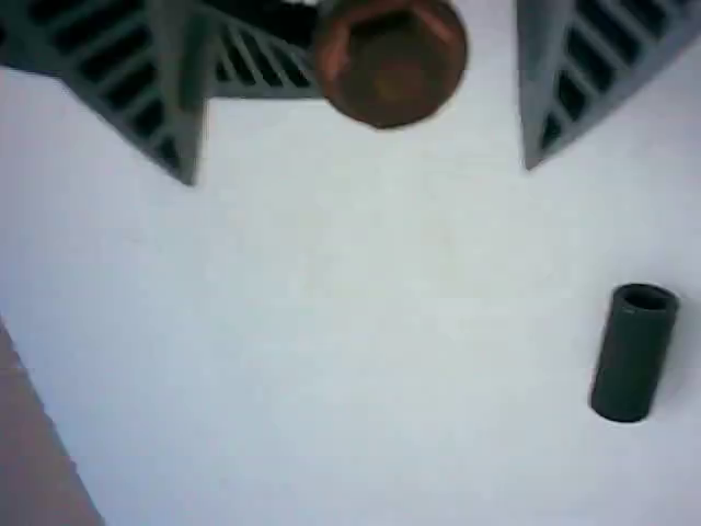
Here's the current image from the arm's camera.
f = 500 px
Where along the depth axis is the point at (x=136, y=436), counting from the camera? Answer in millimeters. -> 227 millimeters
